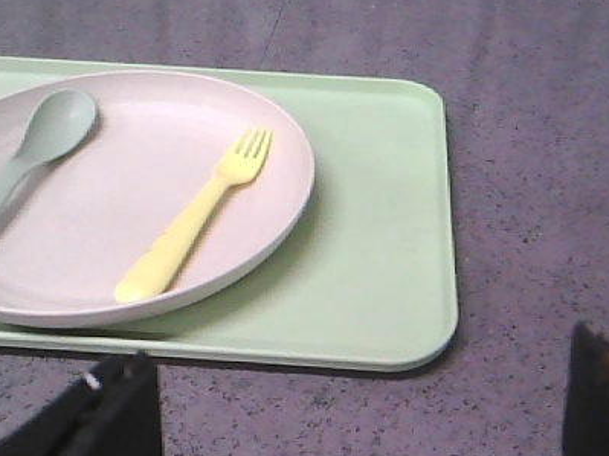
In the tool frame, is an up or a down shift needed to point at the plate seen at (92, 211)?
For pointing at the plate seen at (92, 211), the required vertical shift in the gripper's own frame is down.

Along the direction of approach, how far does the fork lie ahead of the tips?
Looking down the gripper's axis, the fingertips are behind the fork by 24.5 cm.

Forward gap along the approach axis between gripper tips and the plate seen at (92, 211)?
The remaining forward travel before the fingers are even with the plate is 30.0 cm.

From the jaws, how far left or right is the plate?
The off-center distance of the plate from the gripper centerline is 14.8 cm to the left.

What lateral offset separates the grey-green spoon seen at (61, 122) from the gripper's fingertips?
Lining my fingers up with the grey-green spoon takes a sideways move of 18.3 cm to the left.

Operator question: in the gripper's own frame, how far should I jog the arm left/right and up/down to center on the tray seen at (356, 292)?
The in-plane displacement from the gripper axis to the tray seen at (356, 292) amounts to 0.2 cm to the right and 10.8 cm down.

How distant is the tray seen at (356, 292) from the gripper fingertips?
From the end effector fingertips to the tray seen at (356, 292) it is 26.6 cm.

